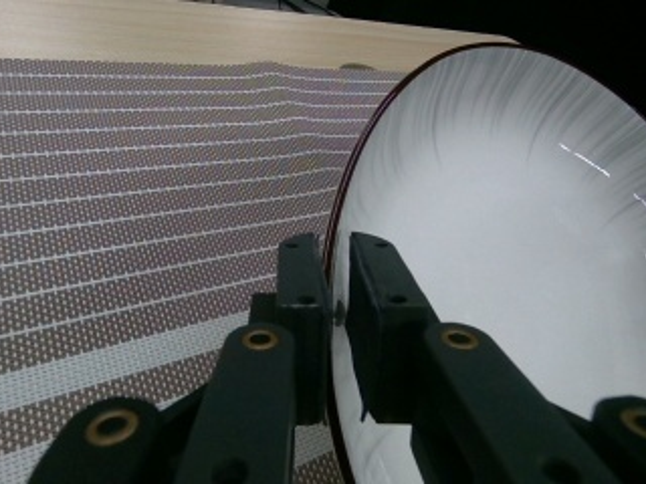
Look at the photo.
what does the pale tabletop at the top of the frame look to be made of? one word Wood
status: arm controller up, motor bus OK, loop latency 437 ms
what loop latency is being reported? 437 ms
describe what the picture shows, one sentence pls A dark two-fingered gripper is at the rim of a white dish with a dark brown edge, beside a striped woven placemat on a light table.
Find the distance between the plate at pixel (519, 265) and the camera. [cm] 19.1 centimetres.
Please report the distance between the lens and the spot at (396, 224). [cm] 16.8 centimetres.
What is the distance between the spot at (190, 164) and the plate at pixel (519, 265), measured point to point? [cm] 15.3 centimetres.
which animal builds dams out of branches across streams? The beaver
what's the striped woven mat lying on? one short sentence The mat is lying on a light-coloured table.
